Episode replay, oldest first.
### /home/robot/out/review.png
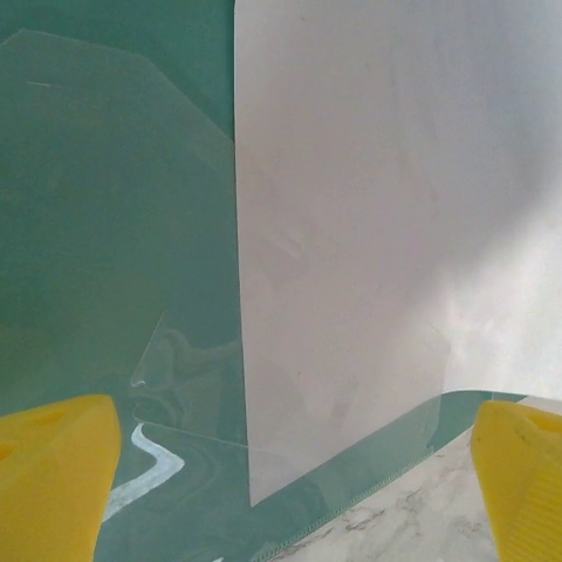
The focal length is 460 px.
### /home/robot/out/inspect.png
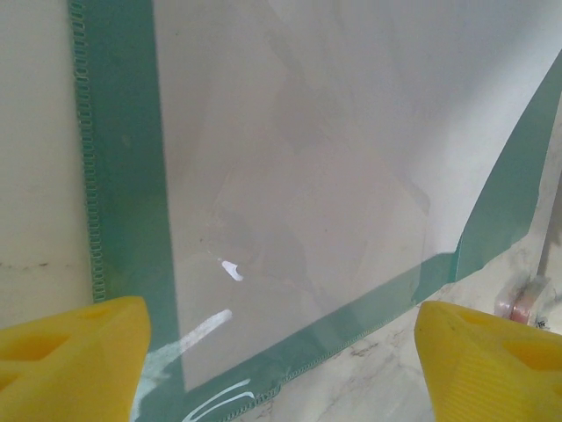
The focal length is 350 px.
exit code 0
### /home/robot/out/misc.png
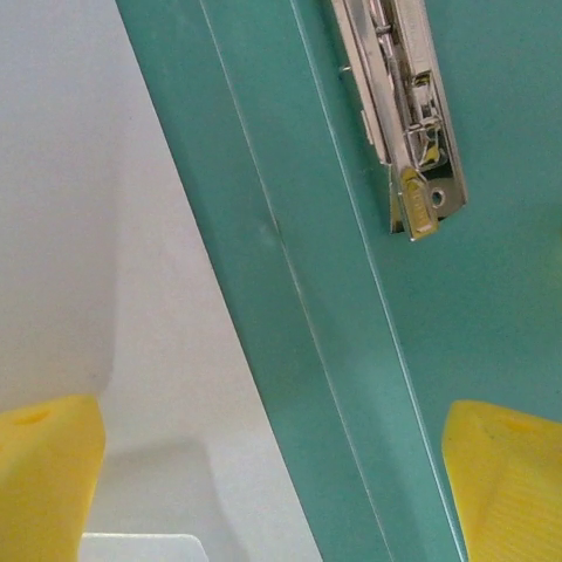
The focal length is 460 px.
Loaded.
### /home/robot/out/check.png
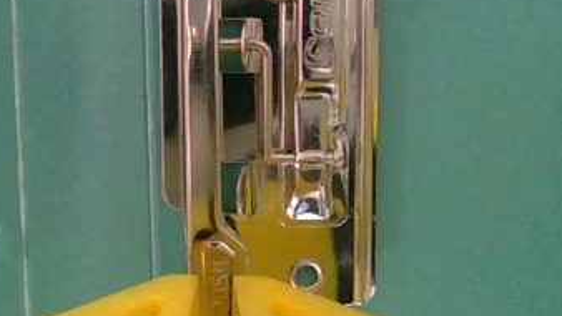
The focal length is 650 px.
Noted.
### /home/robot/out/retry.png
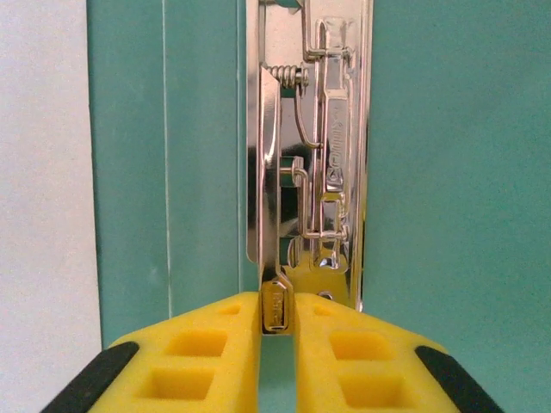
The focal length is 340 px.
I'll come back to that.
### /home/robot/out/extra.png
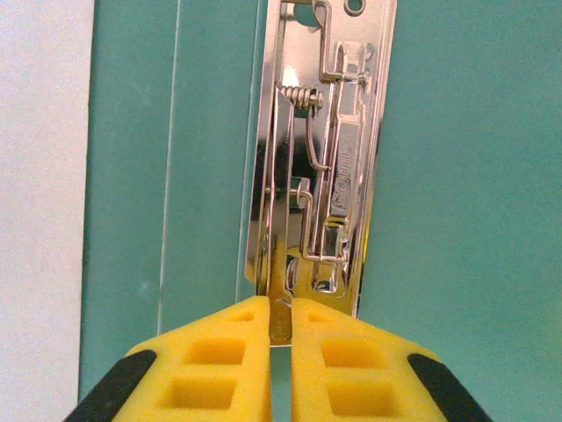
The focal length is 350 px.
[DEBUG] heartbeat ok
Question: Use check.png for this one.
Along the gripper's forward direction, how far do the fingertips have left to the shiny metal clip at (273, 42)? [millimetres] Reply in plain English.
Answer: 16 mm or so.

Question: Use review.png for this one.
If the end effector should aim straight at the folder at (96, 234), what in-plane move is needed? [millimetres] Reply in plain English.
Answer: Move 49 mm to the left and 28 mm up.

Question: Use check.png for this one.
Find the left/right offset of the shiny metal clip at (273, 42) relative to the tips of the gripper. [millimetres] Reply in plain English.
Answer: Close to 7 mm to the right.

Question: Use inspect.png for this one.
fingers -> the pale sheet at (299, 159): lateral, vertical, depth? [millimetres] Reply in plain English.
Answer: 6 mm to the right, 22 mm up and 63 mm forward in the gripper frame.

